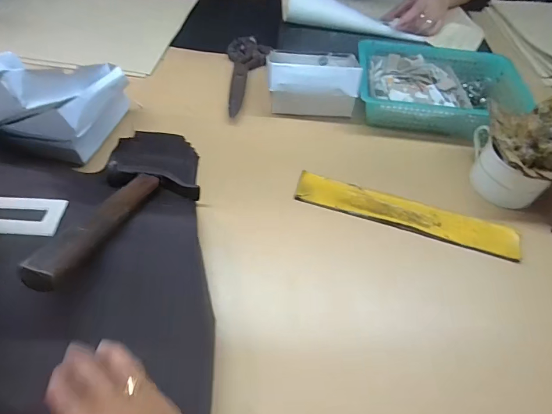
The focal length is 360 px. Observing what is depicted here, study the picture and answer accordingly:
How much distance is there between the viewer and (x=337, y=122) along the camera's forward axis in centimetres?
56.3

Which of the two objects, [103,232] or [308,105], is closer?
[103,232]

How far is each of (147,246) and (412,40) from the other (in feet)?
2.112

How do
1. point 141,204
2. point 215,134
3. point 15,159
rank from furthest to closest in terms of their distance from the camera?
point 215,134 → point 15,159 → point 141,204

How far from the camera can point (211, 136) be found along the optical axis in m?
0.517

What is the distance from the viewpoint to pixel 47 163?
441mm

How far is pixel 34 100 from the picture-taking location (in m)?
0.363

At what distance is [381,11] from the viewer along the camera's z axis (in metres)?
0.791

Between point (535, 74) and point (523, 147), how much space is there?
0.385 m

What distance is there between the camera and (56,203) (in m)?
0.354

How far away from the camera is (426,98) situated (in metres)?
0.545

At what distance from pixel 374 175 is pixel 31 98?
1.399ft

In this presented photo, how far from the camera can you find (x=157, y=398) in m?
0.266

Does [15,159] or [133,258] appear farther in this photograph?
[15,159]

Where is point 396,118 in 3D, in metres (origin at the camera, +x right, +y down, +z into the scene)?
(0.185, -0.135, 0.546)

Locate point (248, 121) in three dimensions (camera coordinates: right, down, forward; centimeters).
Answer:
(-4.2, -13.0, 54.5)

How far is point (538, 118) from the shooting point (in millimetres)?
423

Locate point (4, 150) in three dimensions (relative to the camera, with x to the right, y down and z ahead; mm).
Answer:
(-325, -67, 427)

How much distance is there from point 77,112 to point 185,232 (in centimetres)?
18.7

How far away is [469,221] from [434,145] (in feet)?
0.426

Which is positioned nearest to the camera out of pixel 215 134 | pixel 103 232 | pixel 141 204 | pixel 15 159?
pixel 103 232

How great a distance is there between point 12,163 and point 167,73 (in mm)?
281
